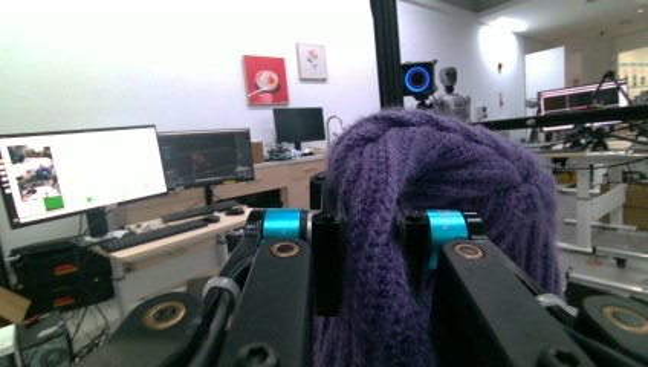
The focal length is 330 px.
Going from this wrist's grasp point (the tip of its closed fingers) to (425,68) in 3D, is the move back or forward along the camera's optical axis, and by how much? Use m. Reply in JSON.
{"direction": "forward", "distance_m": 1.147}

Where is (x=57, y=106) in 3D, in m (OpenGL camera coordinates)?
(-2.040, 0.587, -2.512)

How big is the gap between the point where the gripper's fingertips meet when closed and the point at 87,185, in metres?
1.72

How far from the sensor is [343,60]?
13.738 feet

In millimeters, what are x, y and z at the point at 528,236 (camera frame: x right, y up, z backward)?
(64, -17, -103)

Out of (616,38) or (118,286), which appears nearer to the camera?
(118,286)

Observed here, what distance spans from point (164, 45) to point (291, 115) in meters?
1.33

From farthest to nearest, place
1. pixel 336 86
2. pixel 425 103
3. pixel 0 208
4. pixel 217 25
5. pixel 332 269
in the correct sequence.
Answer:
1. pixel 336 86
2. pixel 217 25
3. pixel 0 208
4. pixel 425 103
5. pixel 332 269

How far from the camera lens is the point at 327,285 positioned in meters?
0.09

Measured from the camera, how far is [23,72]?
7.844ft

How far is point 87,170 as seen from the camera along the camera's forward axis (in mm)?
1462

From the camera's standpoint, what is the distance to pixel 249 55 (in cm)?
344.0

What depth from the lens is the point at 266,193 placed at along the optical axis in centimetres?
300.1

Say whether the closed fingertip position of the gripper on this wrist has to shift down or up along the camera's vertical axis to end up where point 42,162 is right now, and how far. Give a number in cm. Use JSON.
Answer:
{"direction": "up", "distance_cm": 9.0}

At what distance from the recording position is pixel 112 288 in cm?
244.7

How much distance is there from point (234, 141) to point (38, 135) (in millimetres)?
918

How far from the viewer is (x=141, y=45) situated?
283.7 cm

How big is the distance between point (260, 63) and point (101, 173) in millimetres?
2389

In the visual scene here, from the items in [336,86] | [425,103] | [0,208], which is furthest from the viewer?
[336,86]

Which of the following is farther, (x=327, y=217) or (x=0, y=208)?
(x=0, y=208)

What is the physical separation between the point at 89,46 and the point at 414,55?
13.846 ft

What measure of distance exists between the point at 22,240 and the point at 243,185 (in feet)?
5.33

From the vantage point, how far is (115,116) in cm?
274.7

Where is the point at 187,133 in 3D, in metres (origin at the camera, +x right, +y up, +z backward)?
(-0.773, 0.278, -1.866)

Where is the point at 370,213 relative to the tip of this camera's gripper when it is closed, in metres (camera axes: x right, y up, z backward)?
(0.003, -0.001, 0.025)

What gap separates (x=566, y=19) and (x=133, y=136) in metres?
7.01

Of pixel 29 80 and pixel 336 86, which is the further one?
pixel 336 86
